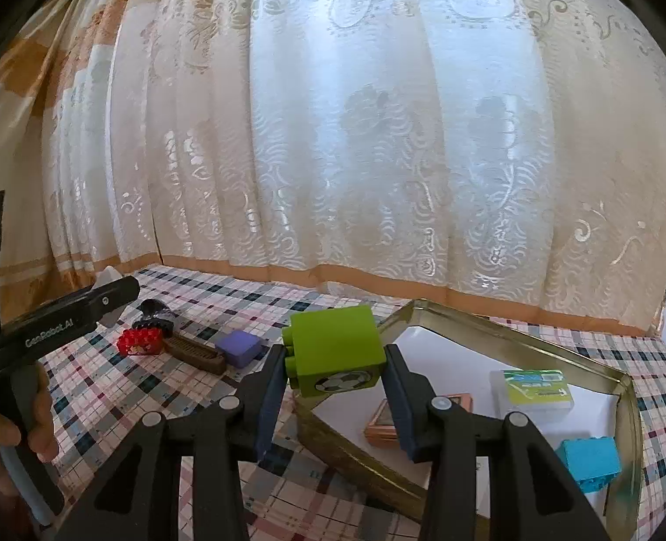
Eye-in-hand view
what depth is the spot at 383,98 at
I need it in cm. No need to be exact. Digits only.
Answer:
28
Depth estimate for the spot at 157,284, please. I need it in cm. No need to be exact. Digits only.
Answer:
46
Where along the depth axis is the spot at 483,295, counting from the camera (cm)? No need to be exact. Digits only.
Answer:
34
